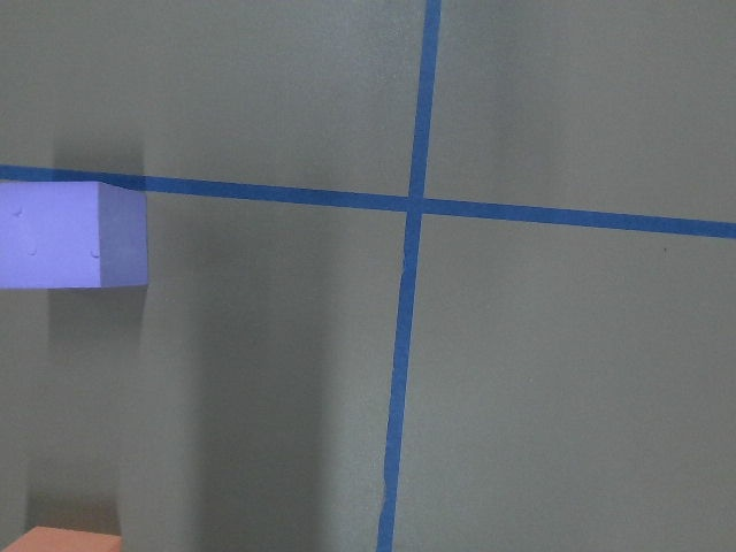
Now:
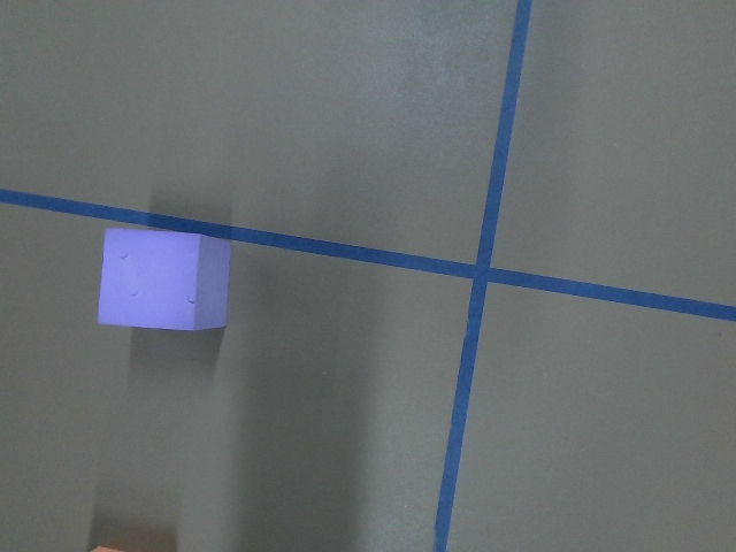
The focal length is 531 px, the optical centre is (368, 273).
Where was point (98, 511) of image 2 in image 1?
[32, 489]
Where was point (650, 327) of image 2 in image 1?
[593, 248]
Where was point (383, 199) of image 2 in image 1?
[305, 134]
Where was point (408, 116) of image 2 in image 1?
[325, 41]
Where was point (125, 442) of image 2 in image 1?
[54, 415]
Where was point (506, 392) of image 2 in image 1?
[449, 328]
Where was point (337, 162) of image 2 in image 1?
[252, 97]
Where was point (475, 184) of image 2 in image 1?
[402, 110]
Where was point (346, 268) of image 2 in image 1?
[272, 211]
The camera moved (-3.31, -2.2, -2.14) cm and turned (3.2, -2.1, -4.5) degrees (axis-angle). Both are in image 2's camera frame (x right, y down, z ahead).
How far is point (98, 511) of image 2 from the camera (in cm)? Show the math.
Same point in image 1: (32, 489)
Lens distortion: small
Corrected for the turn = (32, 489) rotated by (-3.2, 2.1, 4.5) degrees = (34, 492)
Parallax in x = 34 - 98 = -64 px
Pixels from centre = 34 - 368 = -334 px
Depth = (focal length · move right - pixels from centre · move ahead) / parallax = (531 · (-3.31) - (-334) · (-2.14)) / (-64) = (-1757.61 - 714.76) / (-64) = -2472.37 / (-64) = 38.6 cm
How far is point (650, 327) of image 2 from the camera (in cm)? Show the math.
Same point in image 1: (593, 248)
Lens distortion: small
Corrected for the turn = (593, 248) rotated by (-3.2, 2.1, 4.5) degrees = (616, 296)
Parallax in x = 616 - 650 = -34 px
Pixels from centre = 616 - 368 = 248 px
Depth = (focal length · move right - pixels from centre · move ahead) / parallax = (531 · (-3.31) - 248 · (-2.14)) / (-34) = (-1757.61 - (-530.72)) / (-34) = -1226.89 / (-34) = 36.1 cm
